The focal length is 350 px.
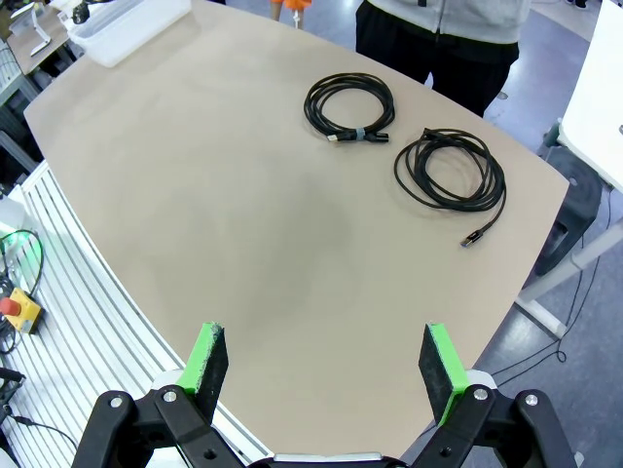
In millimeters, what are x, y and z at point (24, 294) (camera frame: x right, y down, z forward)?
(-648, 115, 600)

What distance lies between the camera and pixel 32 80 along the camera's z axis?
1326 millimetres

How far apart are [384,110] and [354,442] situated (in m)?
0.499

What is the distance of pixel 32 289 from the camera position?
25.76 inches

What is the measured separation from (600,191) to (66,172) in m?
1.600

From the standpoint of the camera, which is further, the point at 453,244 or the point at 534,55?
the point at 534,55

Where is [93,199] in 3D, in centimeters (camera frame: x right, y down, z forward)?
(-39.5, -8.0, 54.9)

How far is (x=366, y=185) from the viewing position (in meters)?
0.506

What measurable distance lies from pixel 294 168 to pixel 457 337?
0.336 m

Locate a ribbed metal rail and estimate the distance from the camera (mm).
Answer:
(89,293), 641 mm

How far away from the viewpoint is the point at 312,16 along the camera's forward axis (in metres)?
2.159

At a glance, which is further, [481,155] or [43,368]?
[43,368]

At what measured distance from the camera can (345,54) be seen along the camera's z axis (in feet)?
2.071

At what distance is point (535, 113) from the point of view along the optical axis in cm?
164.5

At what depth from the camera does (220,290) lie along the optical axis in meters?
0.462

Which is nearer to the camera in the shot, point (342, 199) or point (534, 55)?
point (342, 199)

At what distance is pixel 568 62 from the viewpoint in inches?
72.31

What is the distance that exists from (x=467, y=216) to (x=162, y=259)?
449mm
